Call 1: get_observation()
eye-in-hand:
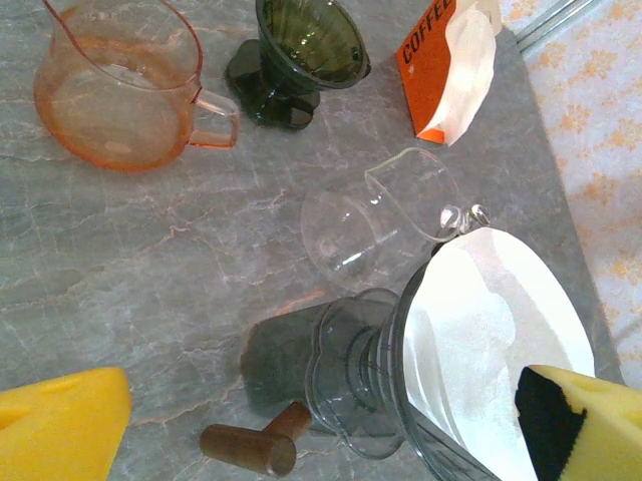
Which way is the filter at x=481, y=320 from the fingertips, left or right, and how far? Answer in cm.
About 6.5 centimetres to the right, I think.
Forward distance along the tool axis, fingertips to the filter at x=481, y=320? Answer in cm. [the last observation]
6.1 centimetres forward.
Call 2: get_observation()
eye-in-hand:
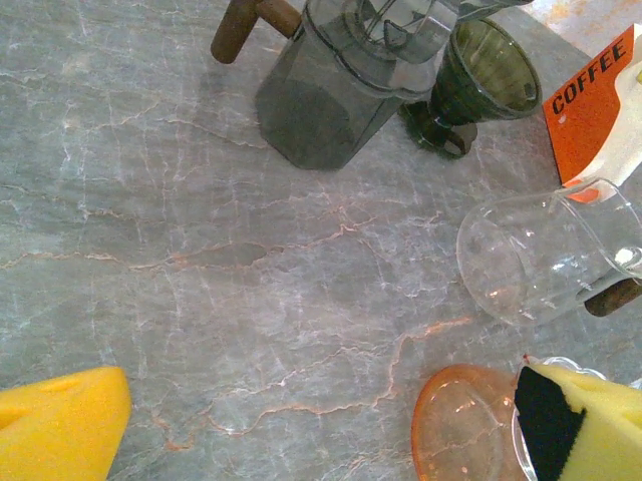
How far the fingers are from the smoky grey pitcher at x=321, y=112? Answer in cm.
Looks like 20.0 centimetres.
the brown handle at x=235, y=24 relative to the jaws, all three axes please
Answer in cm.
5.6 centimetres to the left, 8.8 centimetres up and 22.0 centimetres forward in the hand's frame.
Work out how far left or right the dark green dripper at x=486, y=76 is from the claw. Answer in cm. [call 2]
Something like 15.7 centimetres to the right.
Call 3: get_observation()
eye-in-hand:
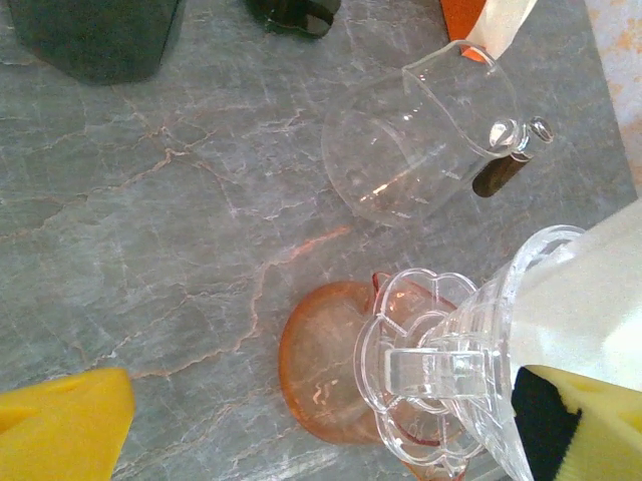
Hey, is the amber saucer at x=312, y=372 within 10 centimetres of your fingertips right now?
No.
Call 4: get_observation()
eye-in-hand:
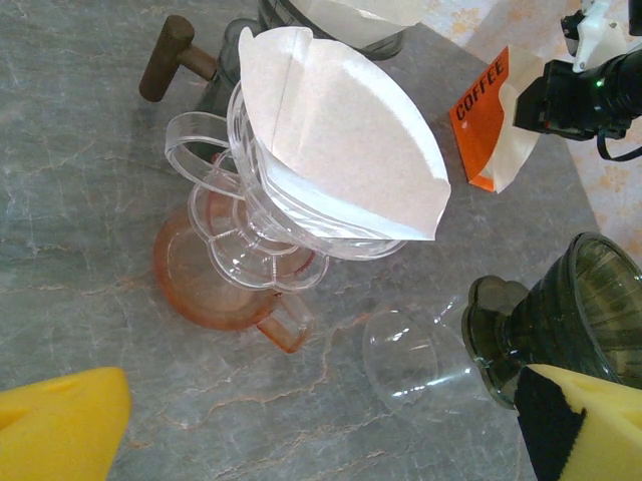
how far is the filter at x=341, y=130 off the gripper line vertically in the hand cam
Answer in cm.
Roughly 4.1 centimetres up.
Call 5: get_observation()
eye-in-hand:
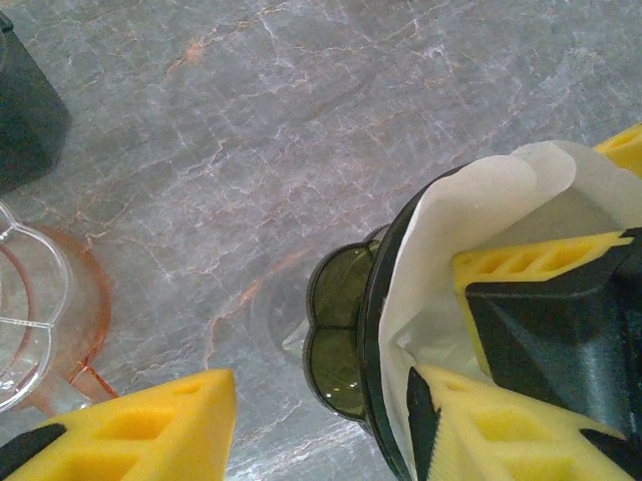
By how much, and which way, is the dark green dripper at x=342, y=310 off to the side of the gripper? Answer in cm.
Close to 0.9 centimetres to the right.
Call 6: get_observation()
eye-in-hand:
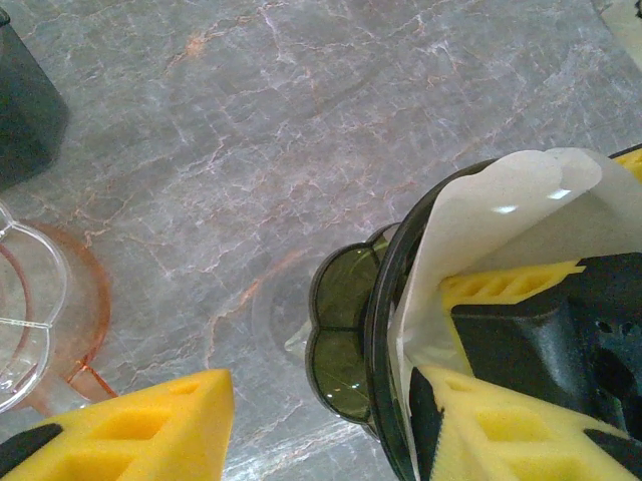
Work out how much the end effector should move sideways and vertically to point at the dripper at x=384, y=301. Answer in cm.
1.5 centimetres to the right and 2.0 centimetres up, then it's aligned.
